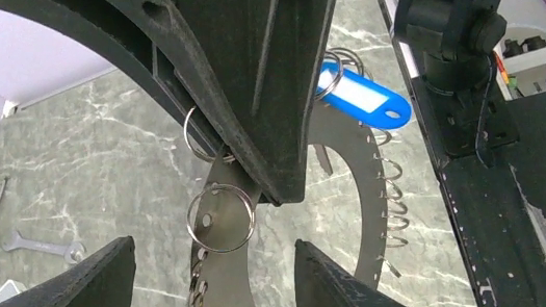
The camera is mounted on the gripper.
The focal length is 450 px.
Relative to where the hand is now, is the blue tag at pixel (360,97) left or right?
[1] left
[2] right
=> 2
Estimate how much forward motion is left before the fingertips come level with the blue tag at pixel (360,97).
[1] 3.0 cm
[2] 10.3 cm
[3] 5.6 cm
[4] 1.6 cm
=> 3
